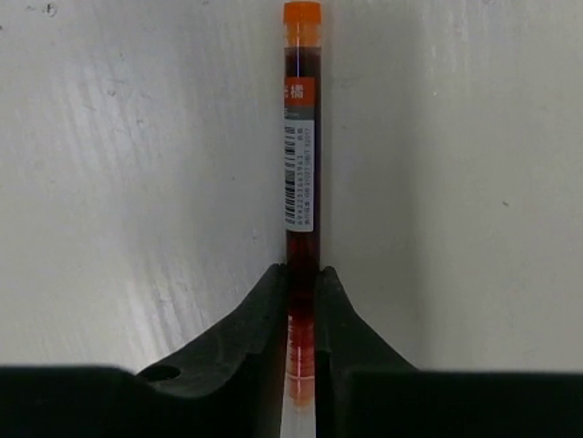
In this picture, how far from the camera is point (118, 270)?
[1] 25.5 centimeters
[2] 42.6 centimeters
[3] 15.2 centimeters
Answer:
3
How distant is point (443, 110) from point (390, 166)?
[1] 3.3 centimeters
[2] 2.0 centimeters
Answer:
2
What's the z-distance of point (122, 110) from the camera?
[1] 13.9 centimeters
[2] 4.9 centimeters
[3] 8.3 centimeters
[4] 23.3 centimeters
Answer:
1
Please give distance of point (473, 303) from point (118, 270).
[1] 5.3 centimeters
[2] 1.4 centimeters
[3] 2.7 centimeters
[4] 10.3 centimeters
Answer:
4
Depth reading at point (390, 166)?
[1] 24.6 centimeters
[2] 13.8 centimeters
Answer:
2
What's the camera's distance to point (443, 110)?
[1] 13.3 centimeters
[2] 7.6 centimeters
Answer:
1
